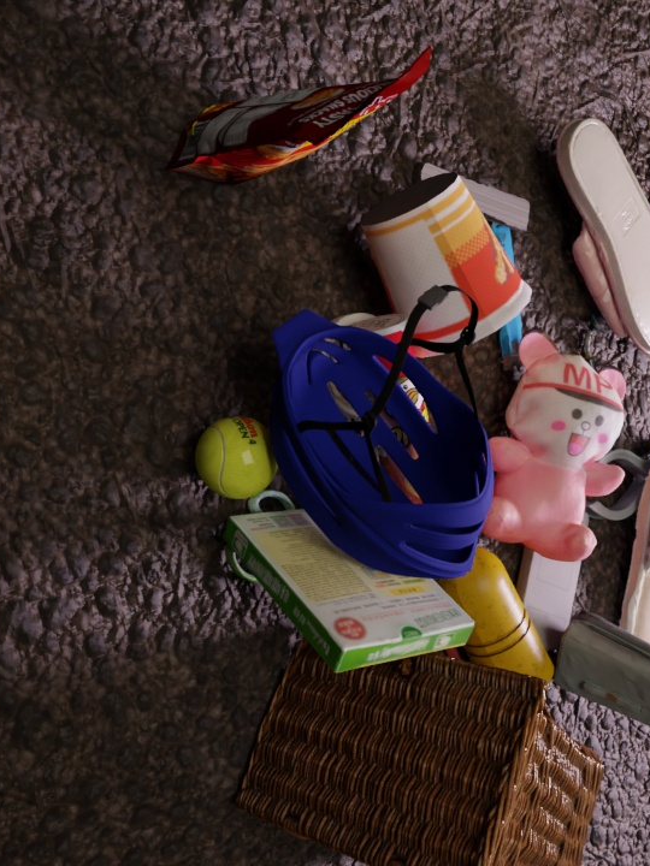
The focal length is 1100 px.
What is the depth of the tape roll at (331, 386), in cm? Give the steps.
Edges: (361, 312), (345, 421)
Physical size across the view: about 9.7 cm
Size in the image = sqrt((361 - 345)^2 + (421 - 312)^2) = 110 px
Depth = focal length * physical size / size in the image = 1100 * 9.7 / 110 = 97.0 cm
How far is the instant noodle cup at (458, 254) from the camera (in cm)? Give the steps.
Edges: (396, 191), (484, 338)
Physical size across the view: about 15.0 cm
Size in the image = sqrt((484 - 396)^2 + (338 - 191)^2) = 171 px
Depth = focal length * physical size / size in the image = 1100 * 15.0 / 171 = 96.5 cm
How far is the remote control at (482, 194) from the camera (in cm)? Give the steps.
Edges: (415, 174), (529, 217)
Physical size across the view: about 11.8 cm
Size in the image = sqrt((529 - 415)^2 + (217 - 174)^2) = 122 px
Depth = focal length * physical size / size in the image = 1100 * 11.8 / 122 = 106.4 cm
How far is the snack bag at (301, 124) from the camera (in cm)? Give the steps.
Edges: (177, 144), (418, 80)
Physical size across the view: about 18.5 cm
Size in the image = sqrt((418 - 177)^2 + (144 - 80)^2) = 249 px
Depth = focal length * physical size / size in the image = 1100 * 18.5 / 249 = 81.7 cm
